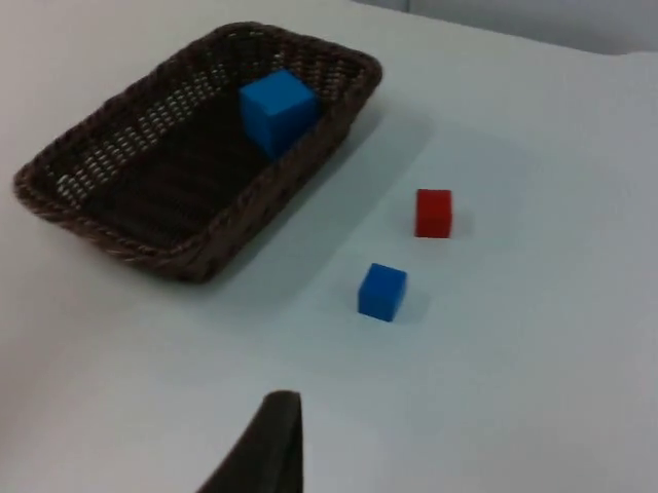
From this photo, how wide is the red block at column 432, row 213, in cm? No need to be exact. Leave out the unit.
3
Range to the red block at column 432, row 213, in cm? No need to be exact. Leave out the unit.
50
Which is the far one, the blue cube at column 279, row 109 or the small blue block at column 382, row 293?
blue cube
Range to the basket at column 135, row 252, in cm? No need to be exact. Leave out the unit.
44
